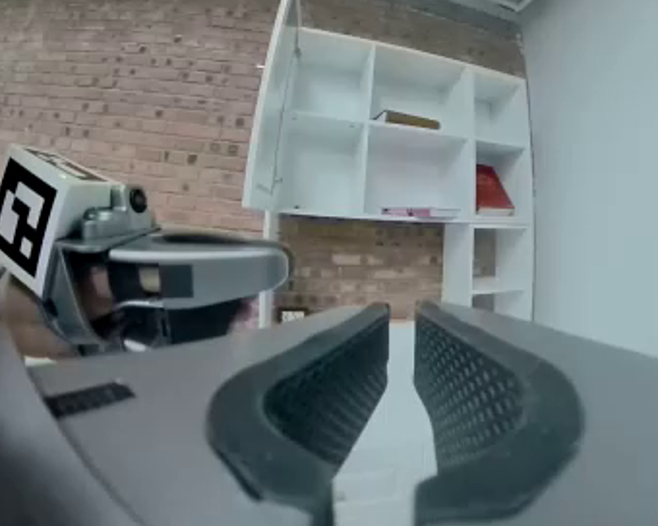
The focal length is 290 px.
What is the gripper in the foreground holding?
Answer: Nothing that can be seen.
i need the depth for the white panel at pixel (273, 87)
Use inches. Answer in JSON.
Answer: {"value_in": 24.8}
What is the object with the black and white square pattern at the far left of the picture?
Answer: It is a white block with a black and white printed marker on it, attached to a hand-held or robotic device.
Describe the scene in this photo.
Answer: The view looks past a gripper with dark, textured fingers toward white shelving against a brick wall. The shelves are mostly empty apart from a few book-like items, and a plain pale wall is on the right. Another device carrying a black and white marker is on the left.
